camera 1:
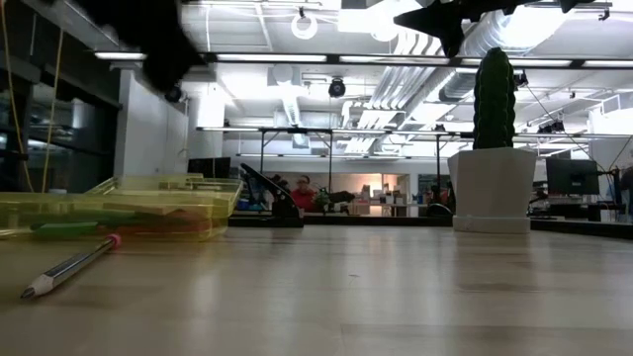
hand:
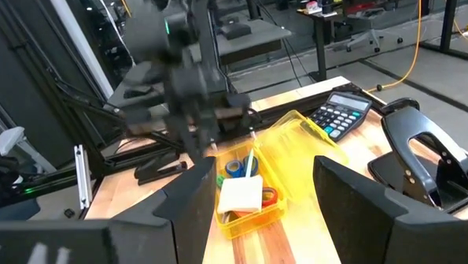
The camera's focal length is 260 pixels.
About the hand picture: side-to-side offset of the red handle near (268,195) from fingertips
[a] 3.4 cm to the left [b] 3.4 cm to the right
b
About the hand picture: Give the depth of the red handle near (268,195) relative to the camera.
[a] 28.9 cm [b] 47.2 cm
b
